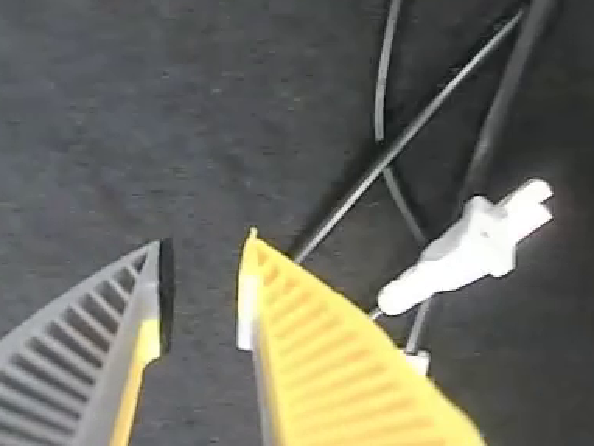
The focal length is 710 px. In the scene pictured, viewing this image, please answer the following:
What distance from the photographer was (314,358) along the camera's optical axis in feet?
0.343

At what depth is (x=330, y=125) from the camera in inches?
7.36

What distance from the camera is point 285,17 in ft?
0.559

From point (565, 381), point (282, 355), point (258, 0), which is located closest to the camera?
point (282, 355)

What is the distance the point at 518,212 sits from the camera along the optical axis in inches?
7.60

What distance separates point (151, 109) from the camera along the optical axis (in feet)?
0.586

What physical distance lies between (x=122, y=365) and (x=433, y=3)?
4.64 inches

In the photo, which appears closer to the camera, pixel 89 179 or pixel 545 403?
pixel 89 179

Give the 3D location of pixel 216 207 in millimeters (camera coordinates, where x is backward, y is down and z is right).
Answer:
(-196, -4, -22)

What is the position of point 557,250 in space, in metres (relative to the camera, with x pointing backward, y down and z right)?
(-0.218, 0.007, 0.074)

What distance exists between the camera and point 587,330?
0.235m

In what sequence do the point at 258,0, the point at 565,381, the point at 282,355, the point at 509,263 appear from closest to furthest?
the point at 282,355, the point at 258,0, the point at 509,263, the point at 565,381

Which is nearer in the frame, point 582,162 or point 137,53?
point 137,53

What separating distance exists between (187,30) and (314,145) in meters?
0.046

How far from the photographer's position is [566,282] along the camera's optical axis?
0.735 feet

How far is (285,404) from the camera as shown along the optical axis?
0.310 ft

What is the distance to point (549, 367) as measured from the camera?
0.241 meters

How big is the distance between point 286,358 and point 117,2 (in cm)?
10.2

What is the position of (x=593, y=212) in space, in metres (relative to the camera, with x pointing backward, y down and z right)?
(-0.212, -0.004, 0.082)

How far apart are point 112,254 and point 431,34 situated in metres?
0.105

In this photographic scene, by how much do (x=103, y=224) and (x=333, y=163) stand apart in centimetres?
6.6

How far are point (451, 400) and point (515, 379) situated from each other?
21 mm

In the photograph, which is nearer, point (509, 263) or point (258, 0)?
point (258, 0)
